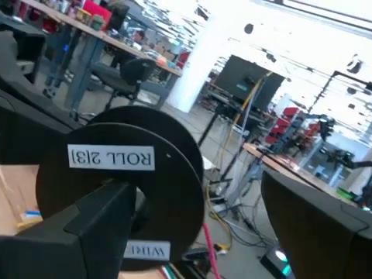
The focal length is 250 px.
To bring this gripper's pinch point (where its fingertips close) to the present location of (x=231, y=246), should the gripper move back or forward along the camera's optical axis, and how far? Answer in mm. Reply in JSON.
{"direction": "forward", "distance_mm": 2166}

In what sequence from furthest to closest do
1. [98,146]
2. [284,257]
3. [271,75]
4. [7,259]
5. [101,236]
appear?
[271,75], [284,257], [98,146], [101,236], [7,259]

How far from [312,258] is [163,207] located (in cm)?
5.2

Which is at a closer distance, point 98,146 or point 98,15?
point 98,146

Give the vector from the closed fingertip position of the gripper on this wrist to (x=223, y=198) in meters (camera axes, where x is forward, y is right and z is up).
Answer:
(2.876, 0.435, -0.683)

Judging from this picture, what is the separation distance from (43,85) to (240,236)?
281.2 centimetres

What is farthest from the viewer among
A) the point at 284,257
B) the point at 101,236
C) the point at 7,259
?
the point at 284,257

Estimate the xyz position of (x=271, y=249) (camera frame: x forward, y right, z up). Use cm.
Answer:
(235.3, 79.8, -102.4)

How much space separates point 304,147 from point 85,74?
2.50m

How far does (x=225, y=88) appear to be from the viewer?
287.4 centimetres

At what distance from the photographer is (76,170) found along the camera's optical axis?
0.10m

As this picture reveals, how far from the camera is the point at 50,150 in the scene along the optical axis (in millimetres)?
101

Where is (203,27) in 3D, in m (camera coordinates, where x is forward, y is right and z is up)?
(4.715, 0.326, 2.108)

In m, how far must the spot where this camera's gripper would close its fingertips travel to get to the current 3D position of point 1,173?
0.43

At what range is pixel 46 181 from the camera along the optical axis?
9.9cm

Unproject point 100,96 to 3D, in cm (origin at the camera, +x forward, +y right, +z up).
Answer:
(368.6, -127.4, 63.9)

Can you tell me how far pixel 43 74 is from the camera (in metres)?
2.85

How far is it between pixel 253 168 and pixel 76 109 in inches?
77.96

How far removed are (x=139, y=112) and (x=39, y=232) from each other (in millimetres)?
74

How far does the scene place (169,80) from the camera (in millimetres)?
3410

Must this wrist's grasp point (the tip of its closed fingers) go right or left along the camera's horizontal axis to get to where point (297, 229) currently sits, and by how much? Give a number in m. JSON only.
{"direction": "right", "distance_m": 0.029}

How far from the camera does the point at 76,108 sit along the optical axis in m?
2.66

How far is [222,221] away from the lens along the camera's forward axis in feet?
8.60

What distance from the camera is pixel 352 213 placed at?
0.227 feet

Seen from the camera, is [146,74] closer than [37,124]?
No

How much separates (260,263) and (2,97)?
2553 millimetres

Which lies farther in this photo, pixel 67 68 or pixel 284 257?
pixel 67 68
